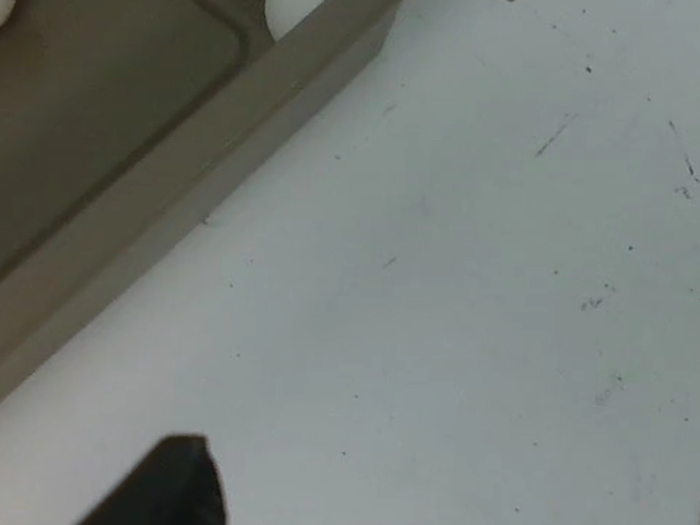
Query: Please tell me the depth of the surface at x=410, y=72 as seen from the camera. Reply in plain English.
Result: The surface at x=410, y=72 is at a depth of 0.468 metres.
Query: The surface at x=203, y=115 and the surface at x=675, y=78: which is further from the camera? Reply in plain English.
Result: Out of the surface at x=203, y=115 and the surface at x=675, y=78, the one further from the camera is the surface at x=675, y=78.
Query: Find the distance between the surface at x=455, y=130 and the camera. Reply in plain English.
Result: From where the picture was taken, the surface at x=455, y=130 is about 0.456 metres away.
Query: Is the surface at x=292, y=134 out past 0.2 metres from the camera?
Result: yes
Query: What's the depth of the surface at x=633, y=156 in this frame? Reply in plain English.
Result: The camera depth at the surface at x=633, y=156 is 0.450 metres.
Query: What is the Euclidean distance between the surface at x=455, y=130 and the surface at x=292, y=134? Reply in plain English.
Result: The actual distance between the surface at x=455, y=130 and the surface at x=292, y=134 is close to 0.057 metres.
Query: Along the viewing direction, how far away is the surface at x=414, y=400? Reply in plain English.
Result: The range from the camera to the surface at x=414, y=400 is 0.410 metres.
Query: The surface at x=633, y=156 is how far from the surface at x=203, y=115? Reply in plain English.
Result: Measured in 3D, the distance from the surface at x=203, y=115 to the surface at x=633, y=156 is 0.169 metres.
